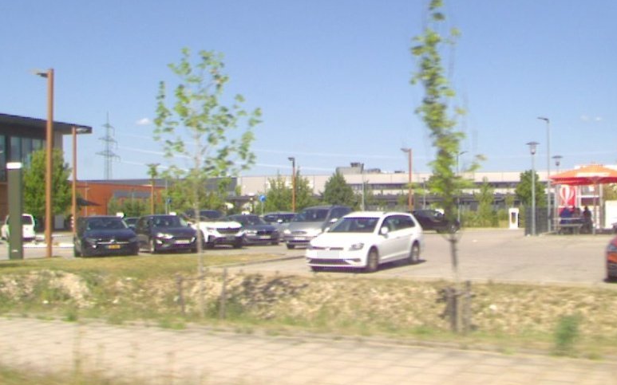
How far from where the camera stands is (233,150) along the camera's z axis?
15268 millimetres

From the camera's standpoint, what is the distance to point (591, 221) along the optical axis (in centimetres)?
4031

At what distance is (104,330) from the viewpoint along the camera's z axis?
33.1 feet

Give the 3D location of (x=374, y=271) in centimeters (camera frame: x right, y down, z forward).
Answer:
(171, 195, 1986)

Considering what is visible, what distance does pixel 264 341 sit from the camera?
29.2 feet

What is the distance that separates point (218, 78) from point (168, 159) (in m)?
1.80

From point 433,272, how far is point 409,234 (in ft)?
6.59

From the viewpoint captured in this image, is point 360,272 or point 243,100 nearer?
point 243,100

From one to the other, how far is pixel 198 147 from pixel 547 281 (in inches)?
315

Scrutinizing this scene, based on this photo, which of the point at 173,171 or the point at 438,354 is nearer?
the point at 438,354

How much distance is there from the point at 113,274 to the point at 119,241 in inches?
218

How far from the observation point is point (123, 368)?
7.69 m

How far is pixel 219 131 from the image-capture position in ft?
49.8

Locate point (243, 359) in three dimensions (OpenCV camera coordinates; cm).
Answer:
(-65, 163, 793)

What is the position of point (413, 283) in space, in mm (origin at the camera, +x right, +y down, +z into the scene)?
(2369, 1963, 17419)

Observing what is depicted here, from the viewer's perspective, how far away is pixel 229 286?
62.7 feet

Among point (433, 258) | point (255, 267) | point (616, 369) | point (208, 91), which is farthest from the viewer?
point (433, 258)

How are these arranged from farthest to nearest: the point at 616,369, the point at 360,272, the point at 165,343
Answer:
the point at 360,272 > the point at 165,343 > the point at 616,369

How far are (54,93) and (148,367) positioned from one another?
20.6 metres

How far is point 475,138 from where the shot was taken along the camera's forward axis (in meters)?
12.0

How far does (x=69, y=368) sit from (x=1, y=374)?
67cm

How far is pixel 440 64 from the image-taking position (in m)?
12.7
